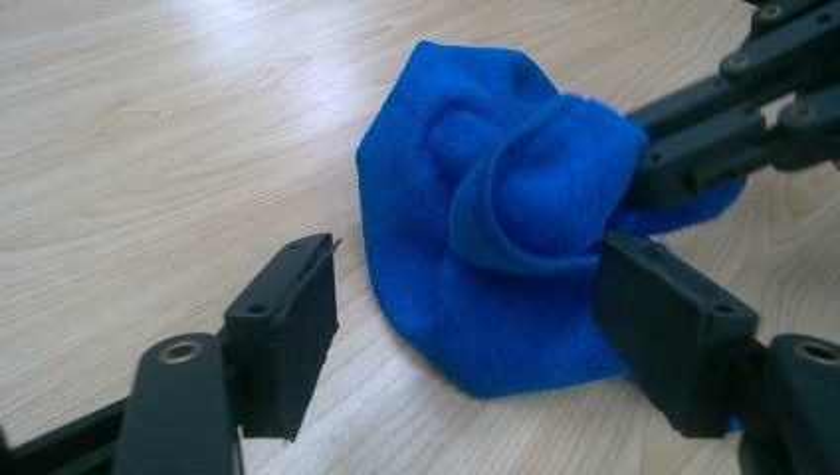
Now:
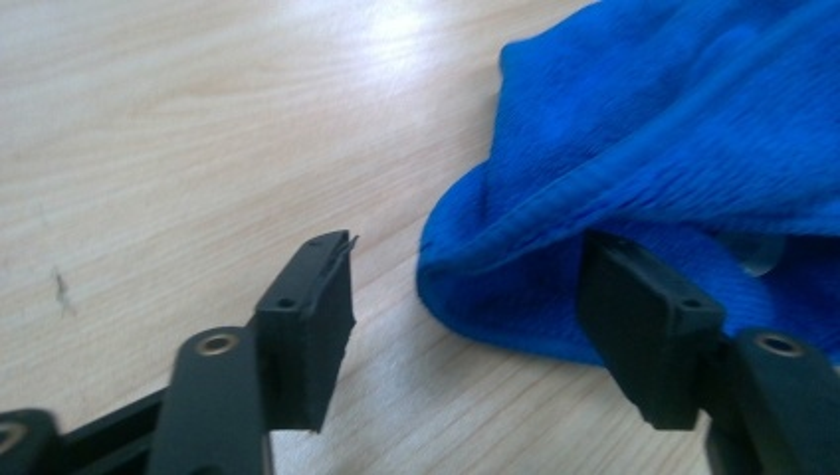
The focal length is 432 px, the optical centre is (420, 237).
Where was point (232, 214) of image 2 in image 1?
[27, 383]
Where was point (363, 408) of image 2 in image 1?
out of view
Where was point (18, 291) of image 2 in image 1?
out of view
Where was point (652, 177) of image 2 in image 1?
moved
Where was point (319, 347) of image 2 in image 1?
on the gripper
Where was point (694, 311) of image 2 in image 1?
on the gripper
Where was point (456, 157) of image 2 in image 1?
hidden
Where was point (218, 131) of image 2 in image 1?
[27, 289]
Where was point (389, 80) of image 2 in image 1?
[215, 214]
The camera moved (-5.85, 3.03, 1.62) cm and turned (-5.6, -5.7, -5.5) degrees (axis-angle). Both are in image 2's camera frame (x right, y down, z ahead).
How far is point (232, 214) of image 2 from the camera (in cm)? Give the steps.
In image 1: (27, 383)
Lens distortion: small
Without the rotation = (27, 383) rotated by (5.6, 5.7, 5.5) degrees = (98, 296)
Disparity in x = 98 − 232 = -134 px
Pixels from centre = 98 − 420 = -322 px
Depth = (focal length × move right − pixels from centre × move ahead) ÷ disparity = (432 × (-5.85) − (-322) × 1.62) ÷ (-134) = (-2527.2 − (-521.64)) ÷ (-134) = -2005.56 ÷ (-134) = 15.0 cm
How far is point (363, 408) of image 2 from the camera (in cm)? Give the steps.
In image 1: out of view, so can't triangulate
Depth by eye ≈ 11.7 cm
